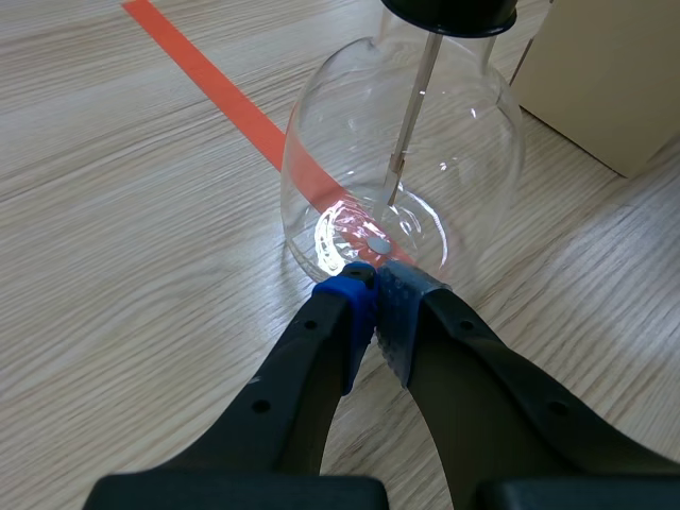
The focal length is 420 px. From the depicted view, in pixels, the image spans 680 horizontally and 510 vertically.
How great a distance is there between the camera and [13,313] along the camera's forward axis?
0.17 meters

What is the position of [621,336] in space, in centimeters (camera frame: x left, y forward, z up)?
(-12.9, 19.3, -3.4)

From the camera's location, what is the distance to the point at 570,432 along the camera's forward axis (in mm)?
61

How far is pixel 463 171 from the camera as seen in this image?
142 millimetres

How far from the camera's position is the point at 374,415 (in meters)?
0.16

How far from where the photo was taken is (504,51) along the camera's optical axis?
319mm

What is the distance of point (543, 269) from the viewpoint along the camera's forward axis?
210 millimetres

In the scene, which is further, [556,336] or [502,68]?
[502,68]

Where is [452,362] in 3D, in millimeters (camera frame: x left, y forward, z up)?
(-23, 89, -21)

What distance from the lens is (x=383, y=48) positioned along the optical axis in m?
0.12

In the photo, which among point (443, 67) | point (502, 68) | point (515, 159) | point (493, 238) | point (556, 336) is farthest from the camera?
point (502, 68)

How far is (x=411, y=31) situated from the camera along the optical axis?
11.0 centimetres

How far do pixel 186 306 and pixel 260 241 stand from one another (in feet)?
0.15

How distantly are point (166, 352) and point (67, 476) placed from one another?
52mm

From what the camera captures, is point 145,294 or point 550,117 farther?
point 550,117

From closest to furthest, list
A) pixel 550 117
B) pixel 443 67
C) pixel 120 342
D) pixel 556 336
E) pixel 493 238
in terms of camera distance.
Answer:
pixel 443 67, pixel 120 342, pixel 556 336, pixel 493 238, pixel 550 117

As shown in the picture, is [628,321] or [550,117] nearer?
[628,321]

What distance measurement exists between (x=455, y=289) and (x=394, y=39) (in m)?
0.12

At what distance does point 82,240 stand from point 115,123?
0.08 meters

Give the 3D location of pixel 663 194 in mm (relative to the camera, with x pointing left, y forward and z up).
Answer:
(-193, 249, 42)

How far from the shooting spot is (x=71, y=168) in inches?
8.57

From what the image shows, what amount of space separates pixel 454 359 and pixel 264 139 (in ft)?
0.63

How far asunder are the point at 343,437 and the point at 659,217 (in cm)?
22.0
